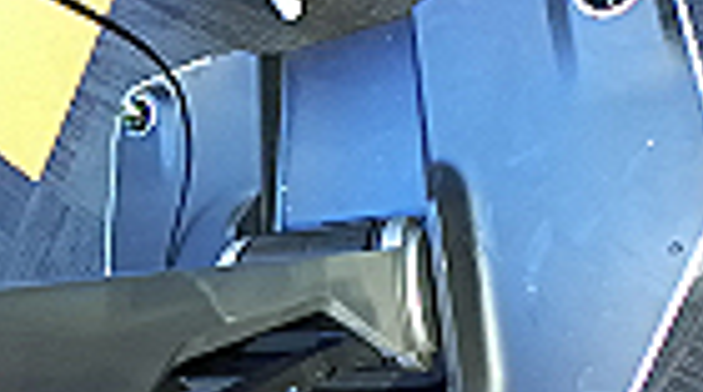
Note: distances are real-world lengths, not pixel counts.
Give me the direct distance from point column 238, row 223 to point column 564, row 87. 35.9 cm.
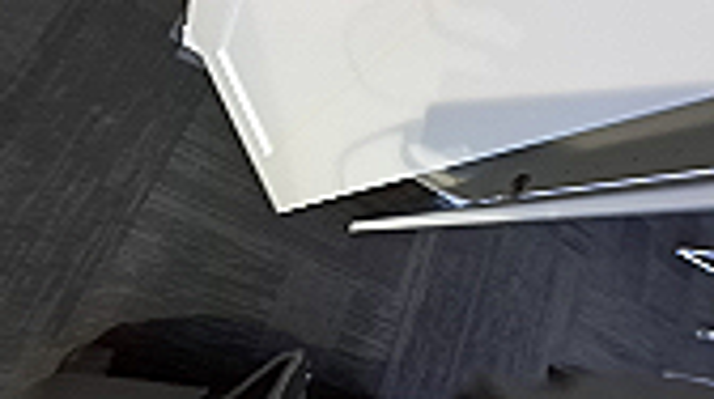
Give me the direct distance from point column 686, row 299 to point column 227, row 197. 182.9 cm.
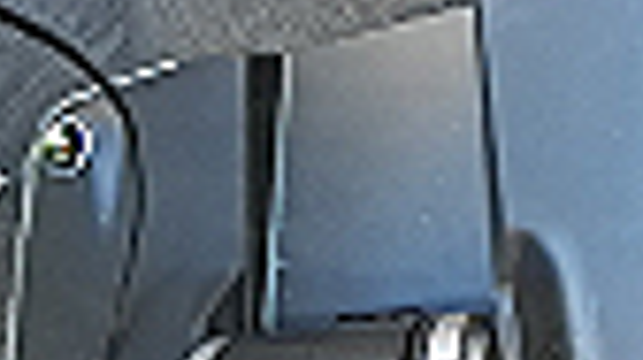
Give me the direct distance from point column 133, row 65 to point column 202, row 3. 13.6 cm.
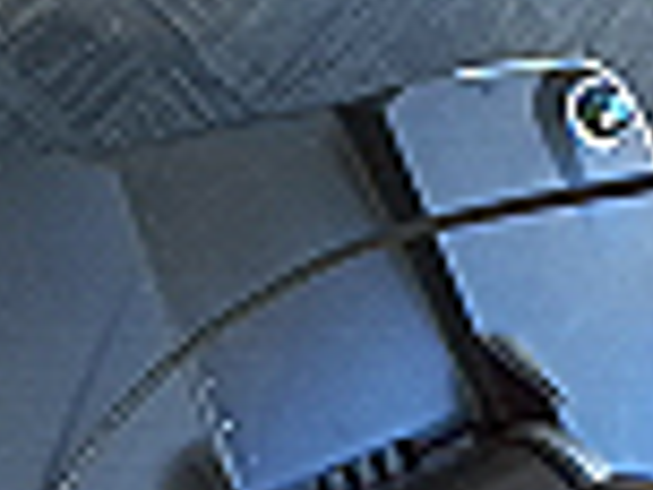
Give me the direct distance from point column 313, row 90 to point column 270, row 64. 5.2 cm.
